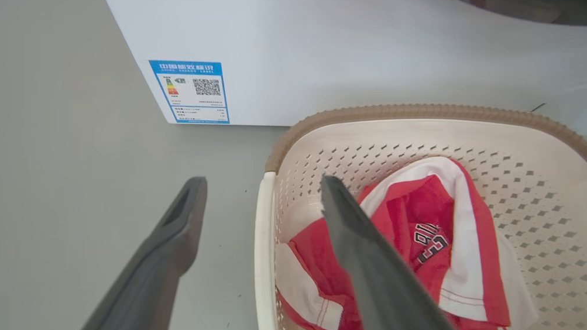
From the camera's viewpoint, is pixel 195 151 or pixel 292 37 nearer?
pixel 292 37

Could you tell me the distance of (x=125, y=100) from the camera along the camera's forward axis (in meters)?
0.370

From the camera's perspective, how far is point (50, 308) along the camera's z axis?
272 millimetres

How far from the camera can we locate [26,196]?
313 millimetres

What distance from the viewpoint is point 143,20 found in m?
0.202

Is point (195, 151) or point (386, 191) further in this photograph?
point (195, 151)

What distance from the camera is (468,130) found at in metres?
0.268

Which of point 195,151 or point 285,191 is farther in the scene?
point 195,151

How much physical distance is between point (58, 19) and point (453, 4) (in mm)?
562

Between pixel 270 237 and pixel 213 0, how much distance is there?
0.168 m

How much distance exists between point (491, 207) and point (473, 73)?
15.6 centimetres

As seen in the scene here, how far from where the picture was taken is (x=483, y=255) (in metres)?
0.260

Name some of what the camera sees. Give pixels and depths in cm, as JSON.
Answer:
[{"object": "blue label", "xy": [191, 91], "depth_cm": 28.3}]

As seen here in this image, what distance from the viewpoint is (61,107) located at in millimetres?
360

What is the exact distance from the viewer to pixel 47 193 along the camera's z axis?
0.316 metres

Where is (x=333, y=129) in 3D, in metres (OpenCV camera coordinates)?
(0.033, -0.031, 0.245)

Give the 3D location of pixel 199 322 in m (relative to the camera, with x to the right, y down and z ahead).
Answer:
(-0.093, 0.155, 0.284)

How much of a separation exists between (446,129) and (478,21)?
9.3 centimetres
